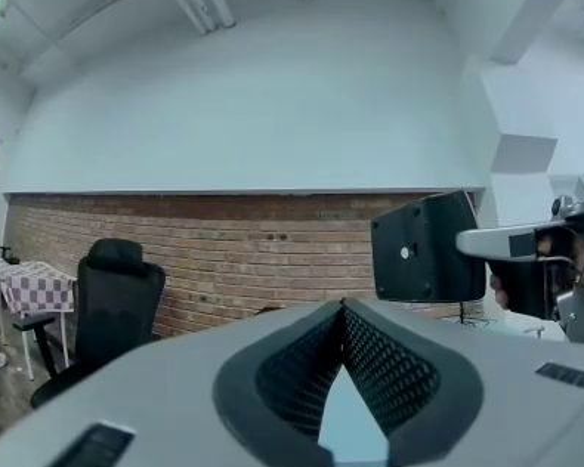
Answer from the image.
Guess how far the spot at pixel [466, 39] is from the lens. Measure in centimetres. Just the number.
78.2
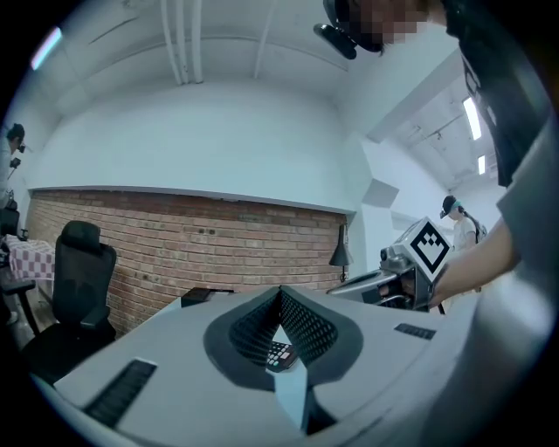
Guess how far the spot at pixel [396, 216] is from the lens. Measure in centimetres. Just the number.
116.4
